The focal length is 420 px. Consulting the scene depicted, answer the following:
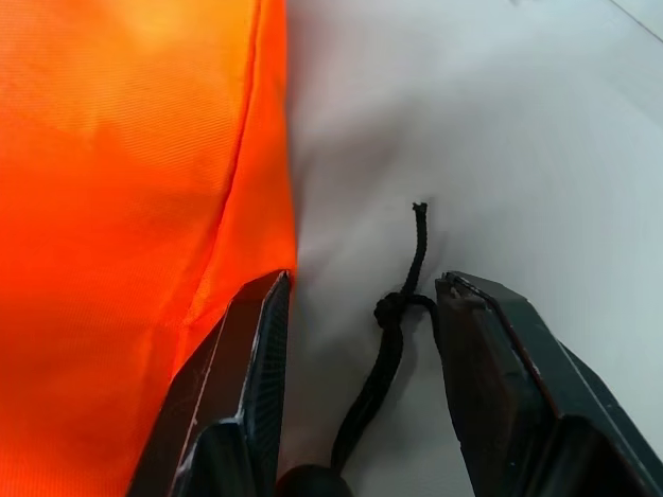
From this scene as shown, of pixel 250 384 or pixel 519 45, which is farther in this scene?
pixel 519 45

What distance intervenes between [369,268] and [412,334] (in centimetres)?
1.9

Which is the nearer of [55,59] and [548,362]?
[548,362]

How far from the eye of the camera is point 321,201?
11.0 cm

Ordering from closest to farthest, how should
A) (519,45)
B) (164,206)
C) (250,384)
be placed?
(250,384)
(164,206)
(519,45)

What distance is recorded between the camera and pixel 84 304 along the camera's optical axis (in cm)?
8.1

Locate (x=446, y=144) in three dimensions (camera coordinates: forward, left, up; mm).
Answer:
(119, -33, 30)

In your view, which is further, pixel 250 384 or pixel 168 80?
pixel 168 80

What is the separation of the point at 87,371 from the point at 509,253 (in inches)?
4.00

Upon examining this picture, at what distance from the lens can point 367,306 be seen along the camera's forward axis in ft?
0.34

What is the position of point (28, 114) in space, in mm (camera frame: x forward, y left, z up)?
(92, 69, 30)

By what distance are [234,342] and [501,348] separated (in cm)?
4.3

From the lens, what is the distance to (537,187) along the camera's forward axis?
117mm

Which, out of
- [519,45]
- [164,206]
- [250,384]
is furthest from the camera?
[519,45]

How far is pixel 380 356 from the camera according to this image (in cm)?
10.1

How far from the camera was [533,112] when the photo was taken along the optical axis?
0.407 feet

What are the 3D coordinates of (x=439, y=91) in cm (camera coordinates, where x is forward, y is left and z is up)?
(12.3, -3.2, 4.7)

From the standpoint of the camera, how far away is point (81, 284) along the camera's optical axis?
82 mm

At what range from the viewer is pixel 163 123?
0.315 feet

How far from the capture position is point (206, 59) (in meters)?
0.10

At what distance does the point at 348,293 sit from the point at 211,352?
45 mm
